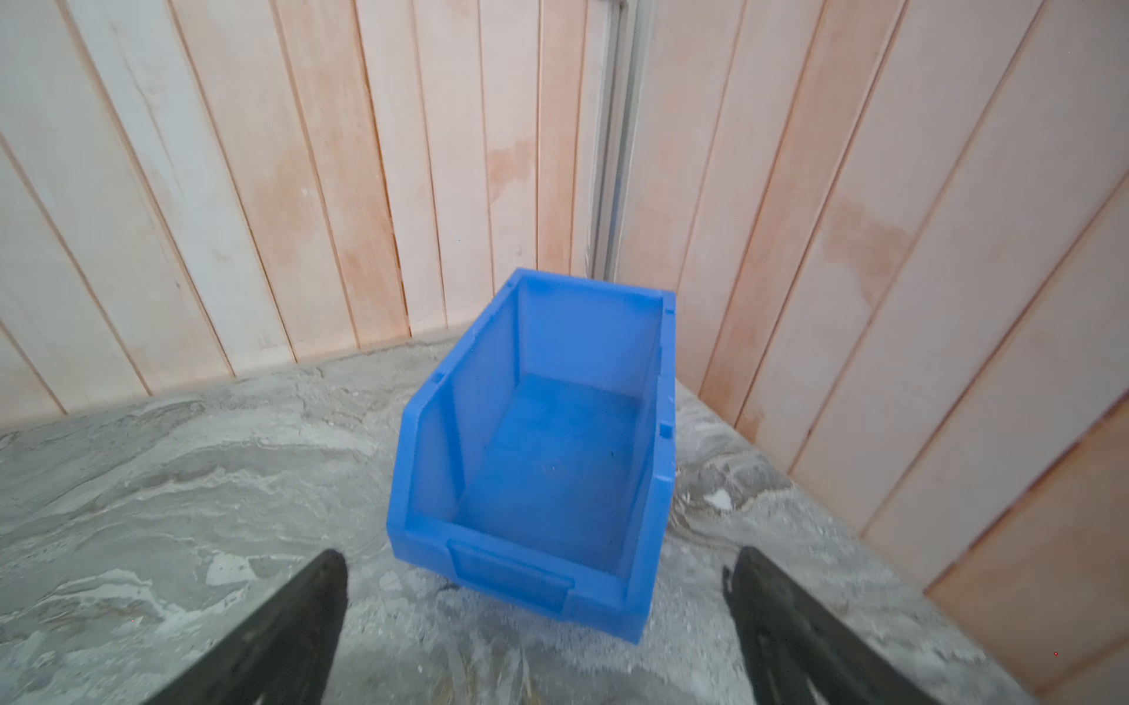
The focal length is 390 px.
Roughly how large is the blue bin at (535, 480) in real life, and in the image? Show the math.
Actual size ~ 24.3 cm
Opposite edges: (512, 603), (568, 276)
Apparent size = sqrt((568 - 512)**2 + (603 - 276)**2) = 332 px
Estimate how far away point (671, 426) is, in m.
0.219
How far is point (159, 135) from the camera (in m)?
0.342
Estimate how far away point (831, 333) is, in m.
0.332
